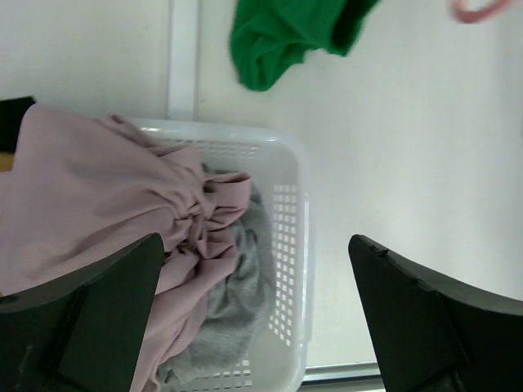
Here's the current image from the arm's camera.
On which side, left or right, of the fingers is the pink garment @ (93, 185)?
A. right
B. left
B
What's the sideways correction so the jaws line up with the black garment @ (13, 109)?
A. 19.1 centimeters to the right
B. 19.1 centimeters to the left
B
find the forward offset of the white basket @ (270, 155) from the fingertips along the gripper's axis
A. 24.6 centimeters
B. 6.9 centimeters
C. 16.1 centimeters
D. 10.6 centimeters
C
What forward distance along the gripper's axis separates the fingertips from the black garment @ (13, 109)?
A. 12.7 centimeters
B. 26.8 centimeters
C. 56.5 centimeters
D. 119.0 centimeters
A
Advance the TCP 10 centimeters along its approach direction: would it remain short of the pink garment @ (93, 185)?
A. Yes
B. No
B
